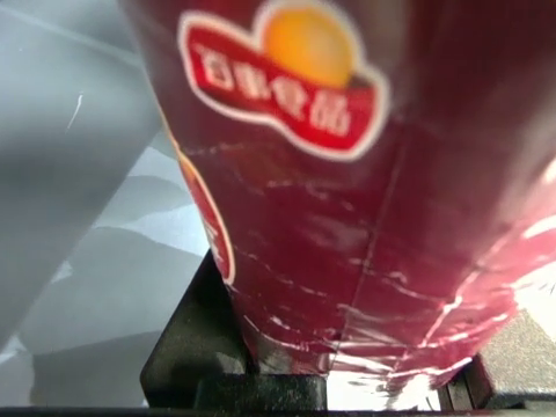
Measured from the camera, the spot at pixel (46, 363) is 192 mm away.
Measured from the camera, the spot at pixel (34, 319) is 202 mm away.
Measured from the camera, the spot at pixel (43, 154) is 244 mm away.
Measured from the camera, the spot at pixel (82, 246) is 229 mm away.
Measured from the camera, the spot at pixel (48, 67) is 272 mm away.
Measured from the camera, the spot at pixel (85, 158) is 253 mm away.
